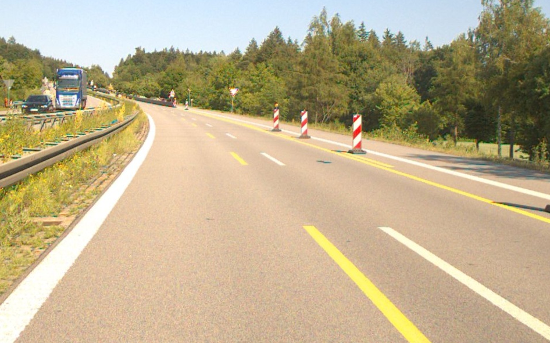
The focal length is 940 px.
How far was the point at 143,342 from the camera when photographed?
20.2ft

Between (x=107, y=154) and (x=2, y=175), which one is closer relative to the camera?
(x=2, y=175)

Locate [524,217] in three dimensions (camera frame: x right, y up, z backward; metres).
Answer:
(3.47, -0.60, -13.47)

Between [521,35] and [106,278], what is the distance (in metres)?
76.0

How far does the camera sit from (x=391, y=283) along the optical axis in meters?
8.42

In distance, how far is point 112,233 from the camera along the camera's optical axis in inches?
445

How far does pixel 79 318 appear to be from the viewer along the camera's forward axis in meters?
6.89

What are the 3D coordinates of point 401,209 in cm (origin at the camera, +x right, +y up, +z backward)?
(188, -54, -1426)

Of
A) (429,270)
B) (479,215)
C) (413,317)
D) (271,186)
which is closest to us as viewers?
(413,317)

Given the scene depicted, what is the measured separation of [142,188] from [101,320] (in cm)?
1040

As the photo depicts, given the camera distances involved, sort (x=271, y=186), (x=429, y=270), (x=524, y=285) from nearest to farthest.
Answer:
(x=524, y=285), (x=429, y=270), (x=271, y=186)

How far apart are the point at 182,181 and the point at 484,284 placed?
11139mm

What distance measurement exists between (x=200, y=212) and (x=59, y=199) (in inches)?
97.0

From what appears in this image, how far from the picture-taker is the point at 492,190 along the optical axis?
17.6 m

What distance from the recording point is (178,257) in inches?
378

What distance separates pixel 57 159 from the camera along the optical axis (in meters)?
15.8

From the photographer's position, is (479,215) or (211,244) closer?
(211,244)

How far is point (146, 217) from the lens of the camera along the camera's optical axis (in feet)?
42.4

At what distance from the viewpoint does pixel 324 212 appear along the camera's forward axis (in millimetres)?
13700

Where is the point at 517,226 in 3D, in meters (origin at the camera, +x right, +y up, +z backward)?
(3.08, -0.66, -12.30)

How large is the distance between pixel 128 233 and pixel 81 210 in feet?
6.94

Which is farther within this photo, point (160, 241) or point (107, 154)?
point (107, 154)

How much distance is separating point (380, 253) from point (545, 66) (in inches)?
2586
